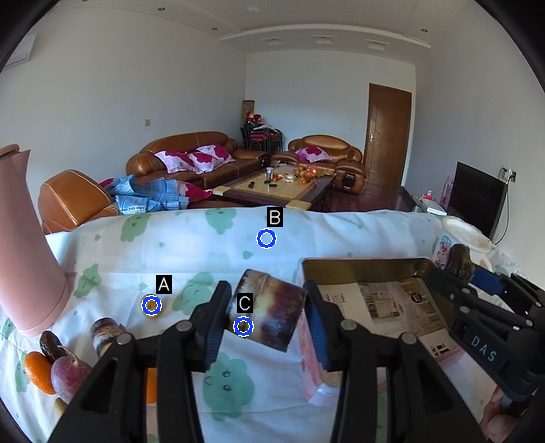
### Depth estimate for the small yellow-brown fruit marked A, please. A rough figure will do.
192mm.

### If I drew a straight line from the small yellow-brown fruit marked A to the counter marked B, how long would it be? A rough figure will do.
Just about 168mm.

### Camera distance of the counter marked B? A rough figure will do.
That's 280mm.

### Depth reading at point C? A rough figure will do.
I'd say 88mm.

